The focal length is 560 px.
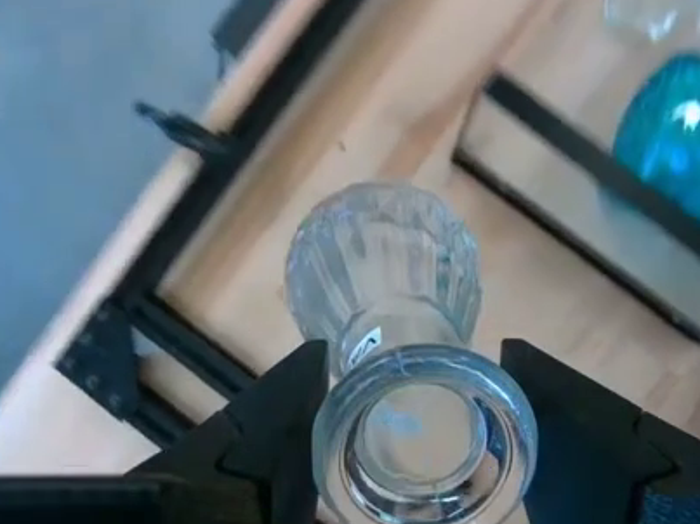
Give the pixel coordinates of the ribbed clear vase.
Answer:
(384,280)

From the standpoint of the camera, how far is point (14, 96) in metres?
1.325

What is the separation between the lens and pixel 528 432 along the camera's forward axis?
0.080m

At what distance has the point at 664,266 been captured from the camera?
1.037 feet

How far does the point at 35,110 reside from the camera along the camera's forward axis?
51.98 inches

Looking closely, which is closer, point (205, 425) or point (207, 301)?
point (205, 425)

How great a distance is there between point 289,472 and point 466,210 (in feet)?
1.062

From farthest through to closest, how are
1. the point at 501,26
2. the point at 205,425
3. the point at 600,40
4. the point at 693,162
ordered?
the point at 501,26 > the point at 600,40 > the point at 693,162 > the point at 205,425

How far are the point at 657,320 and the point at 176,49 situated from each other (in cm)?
120.6

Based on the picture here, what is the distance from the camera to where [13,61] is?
1.323 metres

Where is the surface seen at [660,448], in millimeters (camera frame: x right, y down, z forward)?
(36, 22, 63)

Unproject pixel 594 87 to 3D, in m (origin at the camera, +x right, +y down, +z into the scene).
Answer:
(0.140, -0.100, 0.317)

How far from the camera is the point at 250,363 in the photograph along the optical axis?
1.279 feet

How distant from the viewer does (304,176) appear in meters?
0.382

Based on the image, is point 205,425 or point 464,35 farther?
point 464,35

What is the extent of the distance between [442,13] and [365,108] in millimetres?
80

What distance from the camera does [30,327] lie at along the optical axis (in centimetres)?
134.5

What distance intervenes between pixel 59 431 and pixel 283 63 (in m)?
0.297
